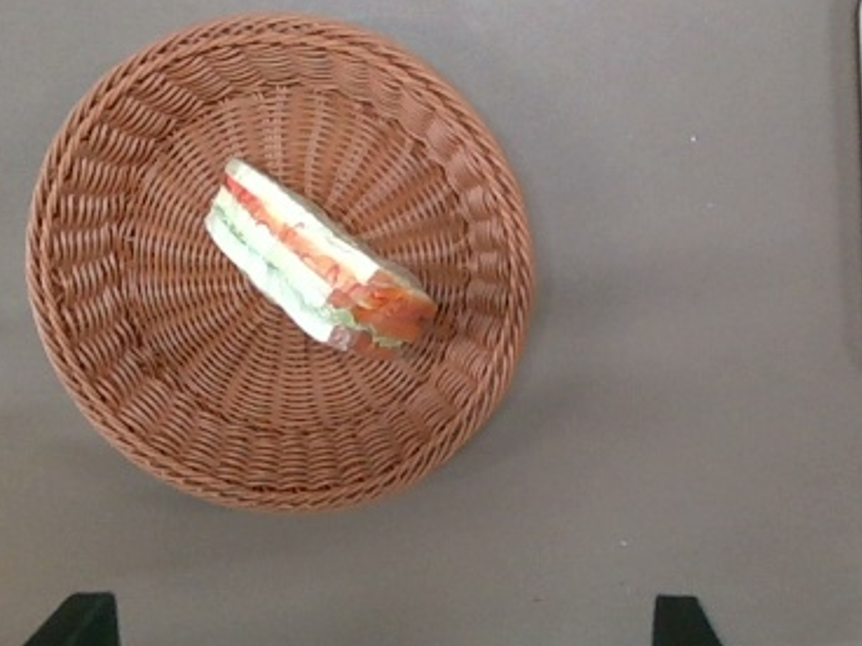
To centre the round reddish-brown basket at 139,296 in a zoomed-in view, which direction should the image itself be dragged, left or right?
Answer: right
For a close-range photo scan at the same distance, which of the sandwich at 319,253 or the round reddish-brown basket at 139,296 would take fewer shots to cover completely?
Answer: the sandwich
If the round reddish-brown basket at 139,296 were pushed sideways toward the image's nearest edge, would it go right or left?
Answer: left
